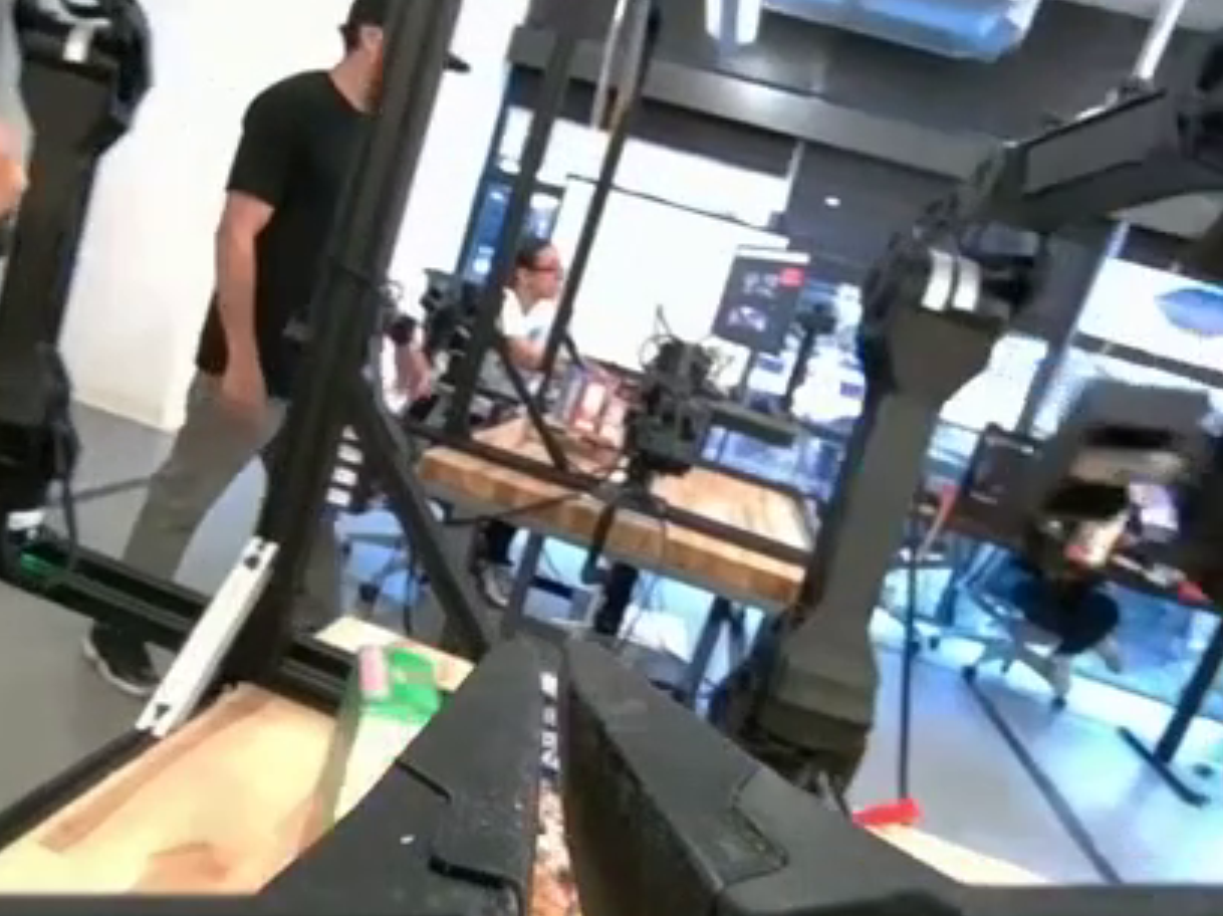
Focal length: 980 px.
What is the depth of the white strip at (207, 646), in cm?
66.3
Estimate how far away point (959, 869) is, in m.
0.751
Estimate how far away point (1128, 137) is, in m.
0.433
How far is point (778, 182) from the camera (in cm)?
394.8
